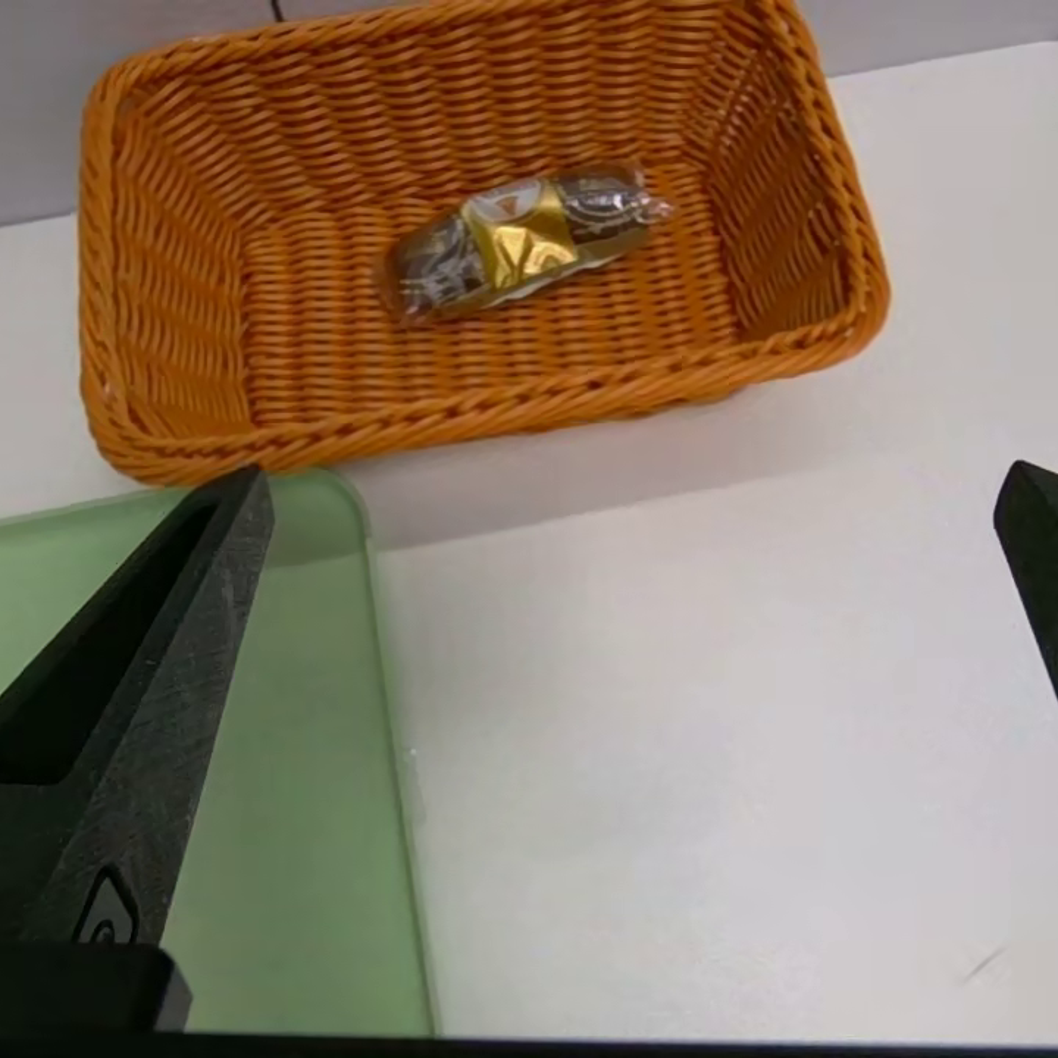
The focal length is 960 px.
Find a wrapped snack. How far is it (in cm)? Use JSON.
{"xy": [520, 241], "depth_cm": 42.0}
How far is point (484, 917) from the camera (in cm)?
36.3
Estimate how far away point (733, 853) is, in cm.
36.8
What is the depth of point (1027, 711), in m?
0.382
